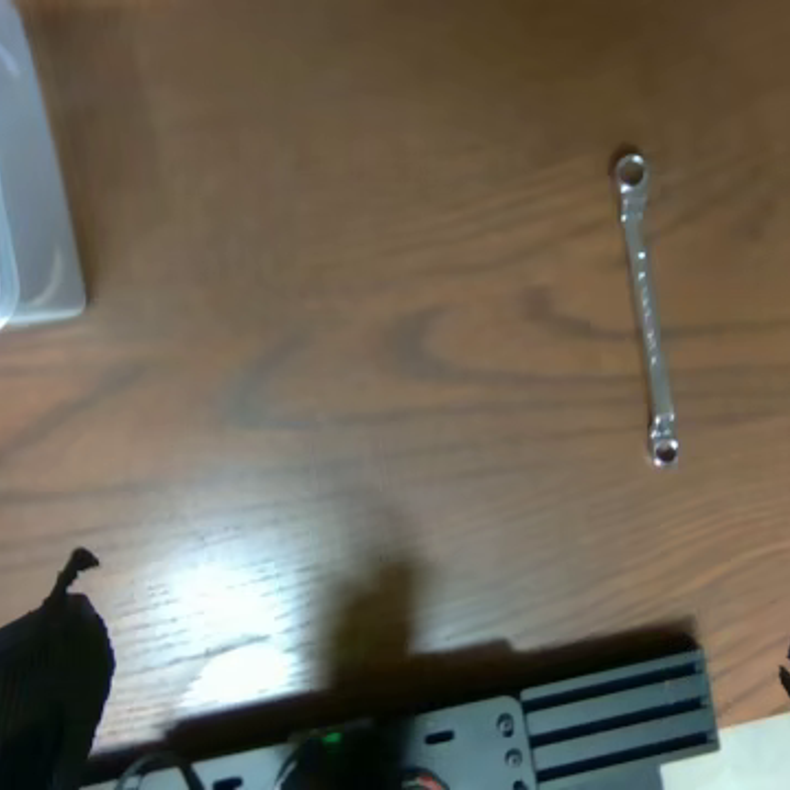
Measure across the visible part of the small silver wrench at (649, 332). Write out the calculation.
Real span ≈ 16.9 cm
Edge pixels: (629, 154), (664, 466)
Span in the image = √((664 - 629)² + (466 - 154)²) = 314 px
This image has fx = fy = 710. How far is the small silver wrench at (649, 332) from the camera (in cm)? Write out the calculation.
Depth = focal length · real span / span in the image = 710 · 16.9 / 314 = 38.2 cm
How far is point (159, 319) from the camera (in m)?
0.371
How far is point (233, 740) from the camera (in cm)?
38.9
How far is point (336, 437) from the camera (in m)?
0.381
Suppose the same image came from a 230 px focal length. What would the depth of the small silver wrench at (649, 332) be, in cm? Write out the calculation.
Depth = focal length · real span / span in the image = 230 · 16.9 / 314 = 12.4 cm
